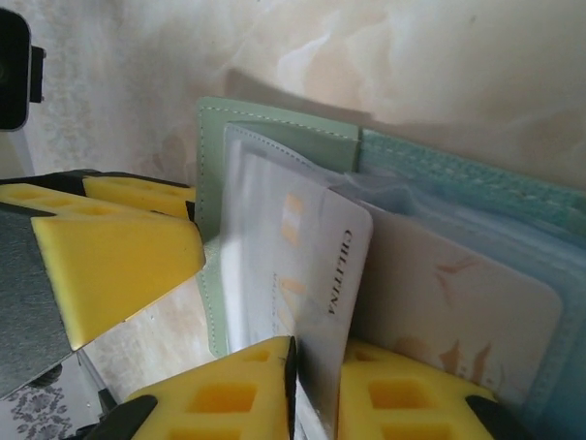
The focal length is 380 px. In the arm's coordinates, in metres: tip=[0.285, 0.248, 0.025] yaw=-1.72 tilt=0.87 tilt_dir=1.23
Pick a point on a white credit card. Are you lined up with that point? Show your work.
White credit card: at (324, 267)
Going straight down, the gripper lands at: (312, 355)
Gap right in the picture ≈ 0.006 m
Gap up in the picture ≈ 0.027 m
Picture right, in the arm's axes = (cos(yaw), sin(yaw)) = (cos(-1.72), sin(-1.72)) = (-0.149, -0.989)
Picture up, in the arm's axes = (-sin(yaw), cos(yaw)) = (0.989, -0.149)
Move = gap right × picture right + gap up × picture up = 0.006 × (-0.149, -0.989) + 0.027 × (0.989, -0.149) = (0.026, -0.010) m
New position = tip + move = (0.285, 0.248) + (0.026, -0.010) = (0.311, 0.238) m
Length of the move = √(0.026² + (-0.010)²) = 0.028 m
Lined up (within 0.02 m)? 0.028 ≥ 0.02, so no
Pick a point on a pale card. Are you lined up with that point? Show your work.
Pale card: at (465, 305)
Going straight down, the gripper lands at: (312, 355)
Gap right in the picture ≈ 0.032 m
Gap up in the picture ≈ 0.026 m
Picture right, in the arm's axes = (cos(yaw), sin(yaw)) = (cos(-1.72), sin(-1.72)) = (-0.149, -0.989)
Picture up, in the arm's axes = (-sin(yaw), cos(yaw)) = (0.989, -0.149)
Move = gap right × picture right + gap up × picture up = 0.032 × (-0.149, -0.989) + 0.026 × (0.989, -0.149) = (0.021, -0.036) m
New position = tip + move = (0.285, 0.248) + (0.021, -0.036) = (0.306, 0.212) m
Length of the move = √(0.021² + (-0.036)²) = 0.042 m
Lined up (within 0.02 m)? 0.042 ≥ 0.02, so no
